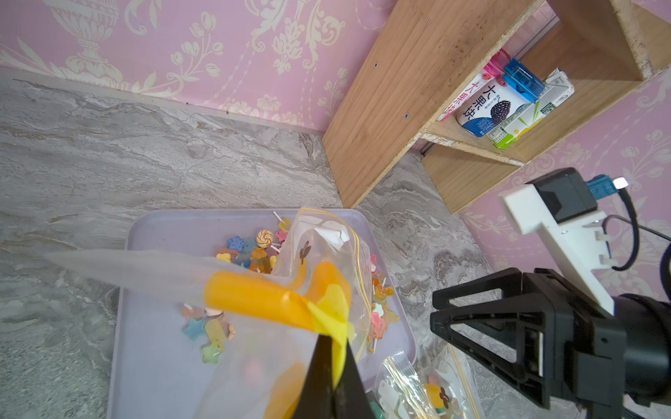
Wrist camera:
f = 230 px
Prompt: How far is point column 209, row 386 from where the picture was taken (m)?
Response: About 0.242 meters

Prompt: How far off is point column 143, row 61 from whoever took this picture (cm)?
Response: About 38.7 centimeters

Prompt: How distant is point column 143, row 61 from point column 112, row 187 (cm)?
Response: About 21.6 centimeters

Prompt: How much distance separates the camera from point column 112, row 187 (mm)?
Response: About 307 millimeters

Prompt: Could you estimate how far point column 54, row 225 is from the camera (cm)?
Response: About 25.9 centimeters

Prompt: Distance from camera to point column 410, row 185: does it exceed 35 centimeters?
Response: Yep

